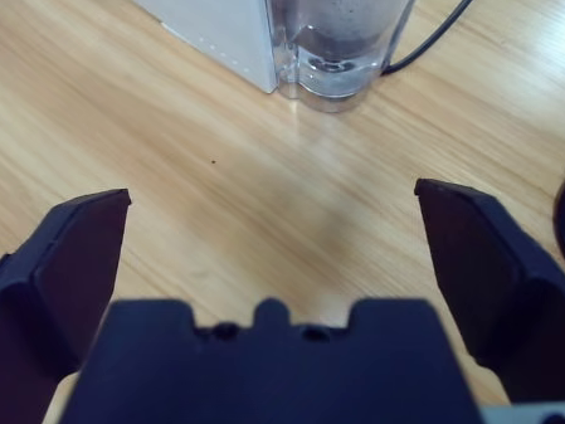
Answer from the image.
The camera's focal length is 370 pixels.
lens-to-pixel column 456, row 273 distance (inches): 3.9
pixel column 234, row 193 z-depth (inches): 11.7
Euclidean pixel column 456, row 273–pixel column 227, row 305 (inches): 8.2
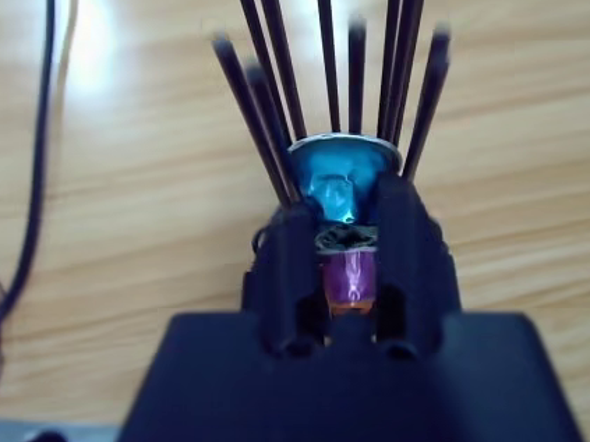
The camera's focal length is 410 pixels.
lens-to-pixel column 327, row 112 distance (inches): 12.0
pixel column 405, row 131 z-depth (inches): 11.5
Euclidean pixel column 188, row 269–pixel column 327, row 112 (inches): 5.8
